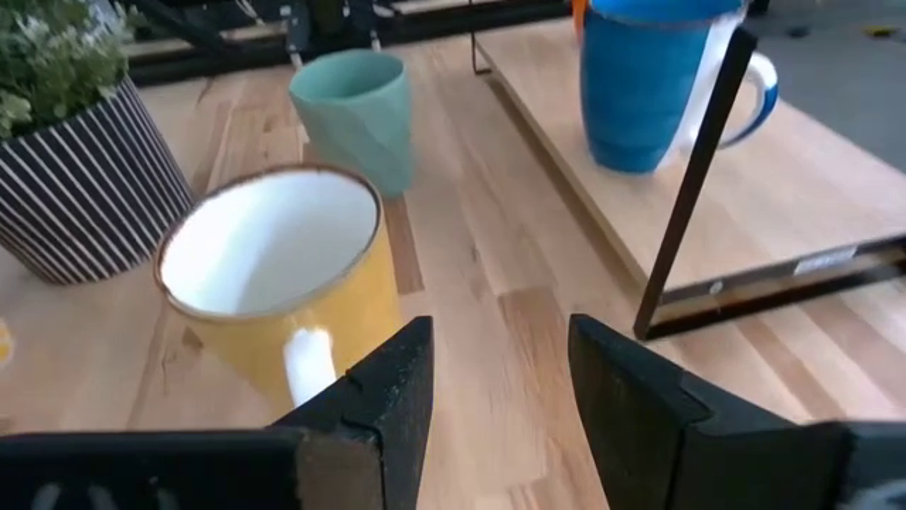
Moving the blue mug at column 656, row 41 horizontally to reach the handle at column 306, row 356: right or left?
Left.

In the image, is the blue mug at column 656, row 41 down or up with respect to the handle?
Up.

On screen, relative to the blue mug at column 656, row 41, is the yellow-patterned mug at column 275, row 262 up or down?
Down.

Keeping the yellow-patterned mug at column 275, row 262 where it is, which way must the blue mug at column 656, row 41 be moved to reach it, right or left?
Left.

